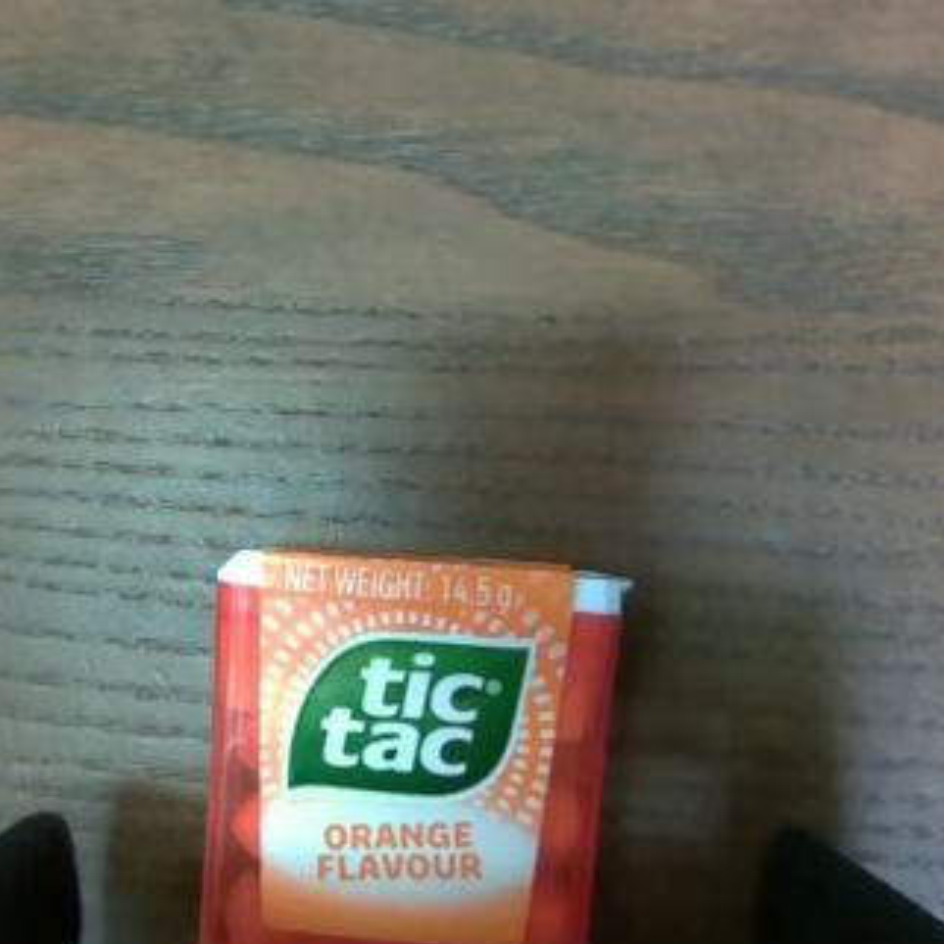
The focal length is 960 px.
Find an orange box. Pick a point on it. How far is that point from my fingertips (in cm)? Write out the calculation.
Where the fingertips would meet: pixel (396, 884), depth ≈ 9.6 cm
Orange box: pixel (410, 710), depth ≈ 8.4 cm
Ahead = object depth - fingertip depth = 8.4 - 9.6 = -1.2 cm
Right of the fingertips ≈ 0.1 cm
Down from the fingertips ≈ -2.0 cm
Distance = √(ahead² + right² + down²) = √((-1.2)² + 0.1² + (-2.0)²) = 2.3 cm
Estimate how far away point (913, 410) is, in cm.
10.3
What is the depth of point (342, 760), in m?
0.084
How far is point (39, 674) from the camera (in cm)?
10.7
